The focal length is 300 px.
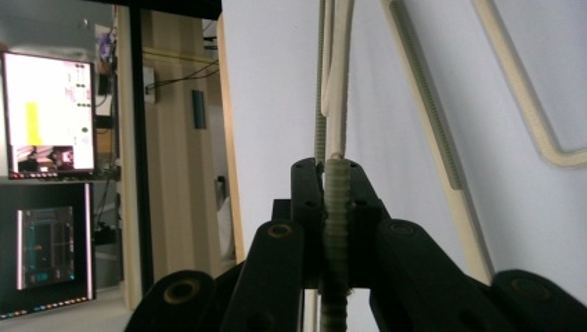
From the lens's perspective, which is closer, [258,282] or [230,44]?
[258,282]

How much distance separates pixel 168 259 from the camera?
1.36 metres

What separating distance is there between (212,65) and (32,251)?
129.2cm

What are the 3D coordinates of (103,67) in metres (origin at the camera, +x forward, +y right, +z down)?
(1.684, -1.079, -0.559)

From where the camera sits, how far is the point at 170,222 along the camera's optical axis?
1.40 meters

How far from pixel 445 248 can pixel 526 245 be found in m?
0.05

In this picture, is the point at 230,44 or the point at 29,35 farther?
the point at 29,35

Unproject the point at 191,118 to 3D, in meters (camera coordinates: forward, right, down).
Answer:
(1.541, -0.526, -0.245)

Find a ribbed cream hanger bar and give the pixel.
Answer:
[337,192]

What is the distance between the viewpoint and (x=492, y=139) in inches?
7.09

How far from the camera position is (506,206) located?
175 mm

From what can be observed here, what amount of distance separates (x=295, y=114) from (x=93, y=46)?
1983 mm

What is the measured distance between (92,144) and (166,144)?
472mm

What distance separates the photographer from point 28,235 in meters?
1.46

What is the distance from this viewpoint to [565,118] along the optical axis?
151 mm

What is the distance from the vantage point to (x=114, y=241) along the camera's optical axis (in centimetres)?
168.4

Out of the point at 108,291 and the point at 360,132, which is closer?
the point at 360,132

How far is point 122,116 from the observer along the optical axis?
1.35m
